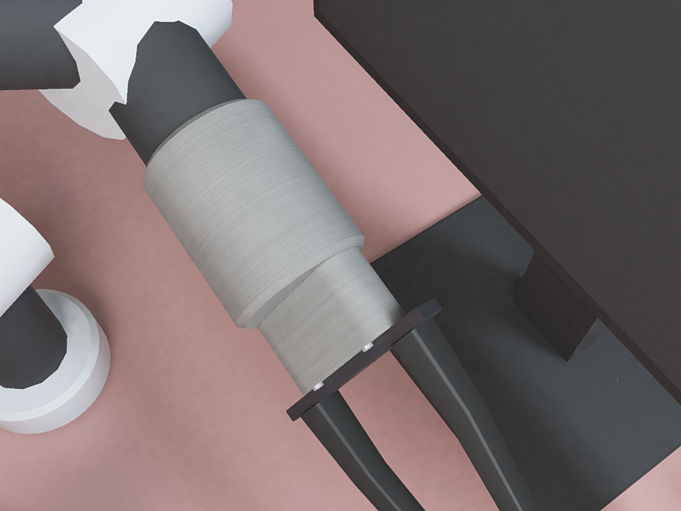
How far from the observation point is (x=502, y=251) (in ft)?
1.789

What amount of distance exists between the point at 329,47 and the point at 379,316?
0.427 m

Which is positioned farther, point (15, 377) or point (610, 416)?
point (610, 416)

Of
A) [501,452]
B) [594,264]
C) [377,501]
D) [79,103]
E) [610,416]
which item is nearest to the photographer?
[501,452]

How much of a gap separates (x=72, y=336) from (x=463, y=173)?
0.893ft

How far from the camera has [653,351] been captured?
1.286 feet

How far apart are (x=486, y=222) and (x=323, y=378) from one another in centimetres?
28.7

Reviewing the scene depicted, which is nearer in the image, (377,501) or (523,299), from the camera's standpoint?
(377,501)

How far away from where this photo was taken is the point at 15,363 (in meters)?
0.440

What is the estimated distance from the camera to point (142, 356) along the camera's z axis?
517 millimetres

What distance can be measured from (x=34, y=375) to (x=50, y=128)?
243 millimetres

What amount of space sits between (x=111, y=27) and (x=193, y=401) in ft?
0.896

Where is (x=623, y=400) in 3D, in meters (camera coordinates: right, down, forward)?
(0.185, 0.095, 0.489)

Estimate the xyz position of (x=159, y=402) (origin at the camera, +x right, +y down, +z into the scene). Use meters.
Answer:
(-0.120, 0.098, 0.500)

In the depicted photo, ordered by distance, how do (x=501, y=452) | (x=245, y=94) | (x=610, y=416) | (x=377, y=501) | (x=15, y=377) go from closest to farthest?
(x=501, y=452), (x=377, y=501), (x=15, y=377), (x=610, y=416), (x=245, y=94)

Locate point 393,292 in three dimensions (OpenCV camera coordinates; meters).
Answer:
(0.037, 0.026, 0.529)

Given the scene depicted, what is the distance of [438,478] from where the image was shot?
0.475m

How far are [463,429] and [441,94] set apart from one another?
230 mm

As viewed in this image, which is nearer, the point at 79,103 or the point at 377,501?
the point at 377,501

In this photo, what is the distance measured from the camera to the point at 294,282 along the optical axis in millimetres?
292

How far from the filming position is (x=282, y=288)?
0.288 m

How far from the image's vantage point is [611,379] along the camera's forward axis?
496 mm

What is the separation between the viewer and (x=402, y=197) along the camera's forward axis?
0.581m
